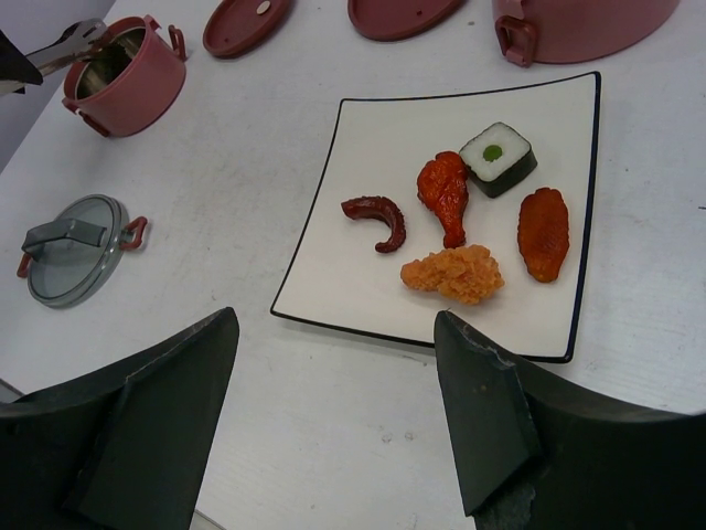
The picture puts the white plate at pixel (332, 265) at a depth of thirty-five centimetres.
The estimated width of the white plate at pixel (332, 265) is twenty-two centimetres.
